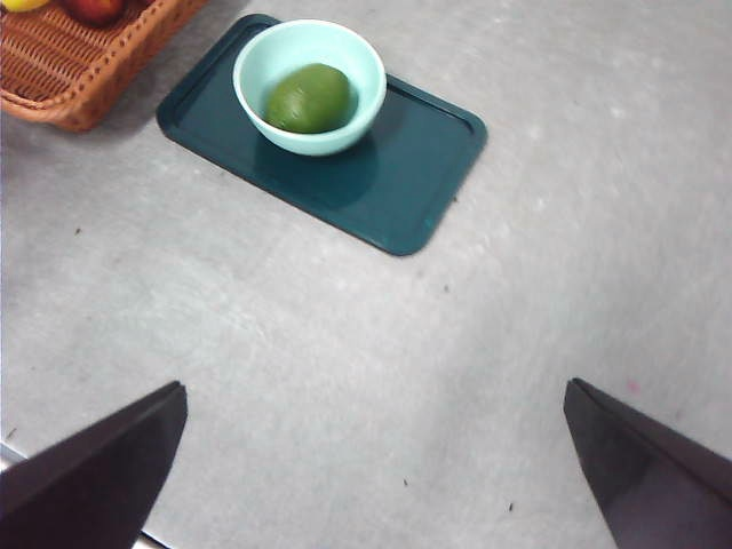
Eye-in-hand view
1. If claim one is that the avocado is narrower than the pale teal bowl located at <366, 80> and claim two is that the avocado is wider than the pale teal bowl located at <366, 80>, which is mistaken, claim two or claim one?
claim two
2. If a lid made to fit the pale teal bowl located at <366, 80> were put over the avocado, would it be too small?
no
